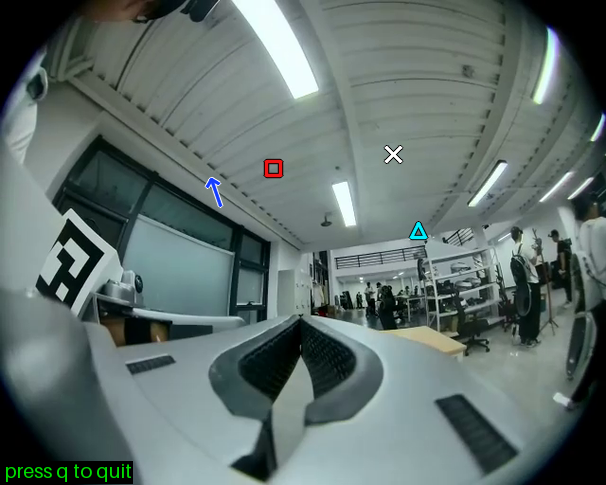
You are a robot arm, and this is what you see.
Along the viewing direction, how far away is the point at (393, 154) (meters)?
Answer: 1.46 meters
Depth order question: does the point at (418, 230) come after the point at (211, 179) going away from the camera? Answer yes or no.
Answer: yes
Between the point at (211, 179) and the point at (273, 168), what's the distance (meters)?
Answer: 0.86 meters
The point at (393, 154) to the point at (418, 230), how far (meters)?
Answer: 2.59 meters
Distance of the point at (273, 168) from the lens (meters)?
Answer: 1.76 meters
